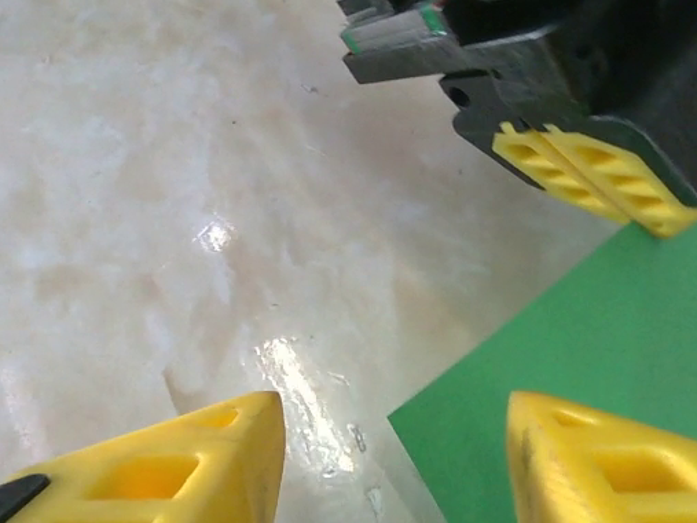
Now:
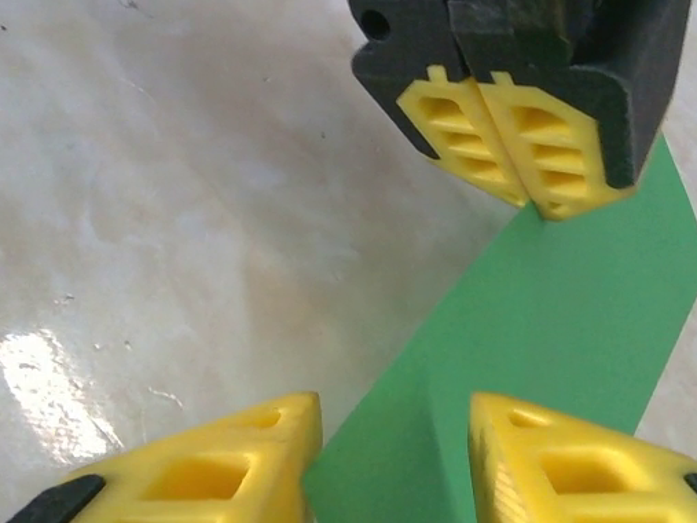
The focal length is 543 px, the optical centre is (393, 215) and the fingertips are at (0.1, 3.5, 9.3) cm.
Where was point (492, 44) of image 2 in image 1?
[531, 107]
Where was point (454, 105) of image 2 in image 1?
[530, 149]
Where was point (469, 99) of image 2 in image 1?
[539, 144]
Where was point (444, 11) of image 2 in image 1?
[494, 87]
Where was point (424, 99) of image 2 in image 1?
[509, 146]
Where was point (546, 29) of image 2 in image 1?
[559, 95]
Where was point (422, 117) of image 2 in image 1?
[516, 159]
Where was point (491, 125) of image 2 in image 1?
[566, 162]
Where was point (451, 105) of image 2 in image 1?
[529, 149]
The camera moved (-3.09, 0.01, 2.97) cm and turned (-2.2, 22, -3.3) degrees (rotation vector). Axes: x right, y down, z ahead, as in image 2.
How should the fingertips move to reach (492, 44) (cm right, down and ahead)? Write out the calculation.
Same point in image 1: (531, 107)
Lens distortion: small
Corrected for the turn = (531, 107) rotated by (2.2, -22, 3.3) degrees = (326, 90)
Parallax in x = 326 - 492 = -166 px
Pixels from centre = 326 - 393 = -67 px
Depth = (focal length · move right - pixels from centre · move ahead) / parallax = (543 · (-3.09) - (-67) · 2.97) / (-166) = (-1677.87 - (-198.99)) / (-166) = -1478.88 / (-166) = 8.9 cm
Right of the camera = (x - centre x) · depth / focal length = (492 - 393) · 8.9 / 543 = 1.6 cm
Down from the camera = (y - centre y) · depth / focal length = (44 - 215) · 8.9 / 543 = -2.8 cm
Offset = (right, down, depth) - fingertips = (1.6, -2.8, 8.9) - (0.1, 3.5, 9.3) = (1.5, -6.3, -0.4) cm
If I closed now, would that point be between the fingertips? no
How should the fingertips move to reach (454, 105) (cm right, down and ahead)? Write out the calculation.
Same point in image 1: (530, 149)
Lens distortion: small
Corrected for the turn = (530, 149) rotated by (2.2, -22, 3.3) degrees = (323, 131)
Parallax in x = 323 - 454 = -131 px
Pixels from centre = 323 - 393 = -70 px
Depth = (focal length · move right - pixels from centre · move ahead) / parallax = (543 · (-3.09) - (-70) · 2.97) / (-131) = (-1677.87 - (-207.9)) / (-131) = -1469.97 / (-131) = 11.2 cm
Right of the camera = (x - centre x) · depth / focal length = (454 - 393) · 11.2 / 543 = 1.3 cm
Down from the camera = (y - centre y) · depth / focal length = (105 - 215) · 11.2 / 543 = -2.3 cm
Offset = (right, down, depth) - fingertips = (1.3, -2.3, 11.2) - (0.1, 3.5, 9.3) = (1.2, -5.8, 1.9) cm
If I closed now, would that point be between the fingertips? no
